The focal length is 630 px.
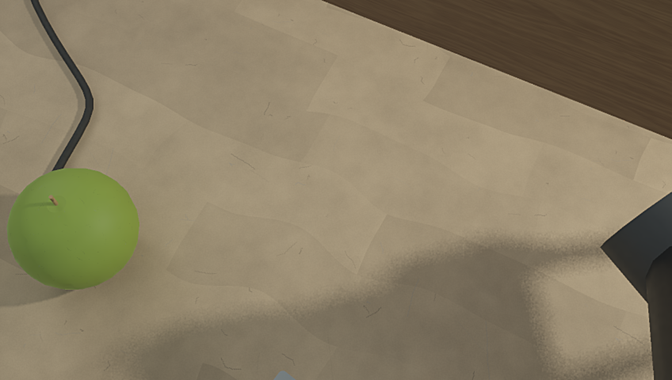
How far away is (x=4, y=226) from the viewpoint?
473mm

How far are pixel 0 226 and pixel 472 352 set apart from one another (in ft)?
1.185

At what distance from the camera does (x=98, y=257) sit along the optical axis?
0.407 metres

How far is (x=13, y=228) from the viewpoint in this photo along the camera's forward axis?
403mm

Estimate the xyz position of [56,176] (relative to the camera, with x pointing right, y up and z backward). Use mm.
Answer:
(-184, 9, -415)

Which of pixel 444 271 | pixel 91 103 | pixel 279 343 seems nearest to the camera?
pixel 279 343

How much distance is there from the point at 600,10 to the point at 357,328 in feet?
1.469

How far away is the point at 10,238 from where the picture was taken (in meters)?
0.407

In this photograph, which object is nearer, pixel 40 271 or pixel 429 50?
pixel 40 271

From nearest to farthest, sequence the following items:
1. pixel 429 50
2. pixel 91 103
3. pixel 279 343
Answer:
pixel 279 343 < pixel 91 103 < pixel 429 50

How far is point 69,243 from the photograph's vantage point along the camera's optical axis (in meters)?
0.396

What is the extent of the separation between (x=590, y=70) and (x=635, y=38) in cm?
7.1

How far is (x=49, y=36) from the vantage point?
55.0 cm

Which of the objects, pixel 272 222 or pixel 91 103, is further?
pixel 91 103

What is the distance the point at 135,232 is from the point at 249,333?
0.106 m

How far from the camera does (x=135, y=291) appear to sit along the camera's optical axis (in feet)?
1.496

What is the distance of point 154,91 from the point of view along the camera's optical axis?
0.536 meters

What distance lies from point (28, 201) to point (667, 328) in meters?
0.364

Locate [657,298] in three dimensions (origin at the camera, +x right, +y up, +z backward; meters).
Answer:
(0.130, -0.044, -0.255)

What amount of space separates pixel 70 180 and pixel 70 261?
53 mm

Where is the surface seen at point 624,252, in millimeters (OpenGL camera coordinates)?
(136, -29, -297)

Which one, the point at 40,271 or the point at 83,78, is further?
the point at 83,78

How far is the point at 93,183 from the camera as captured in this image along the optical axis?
41.6 centimetres
